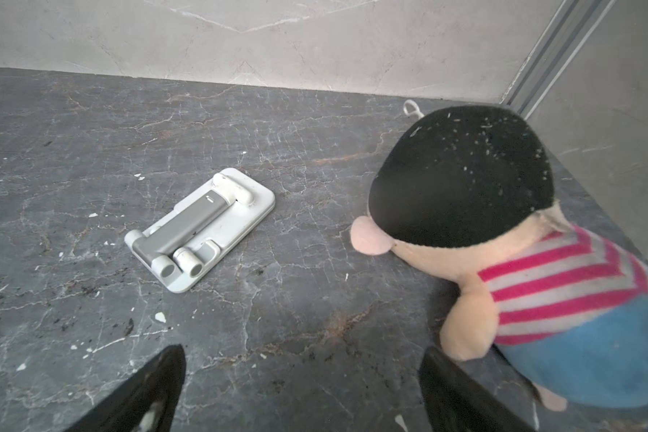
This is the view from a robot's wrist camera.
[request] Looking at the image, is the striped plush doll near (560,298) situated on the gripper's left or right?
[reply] right
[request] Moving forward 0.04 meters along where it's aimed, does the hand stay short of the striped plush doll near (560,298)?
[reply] no
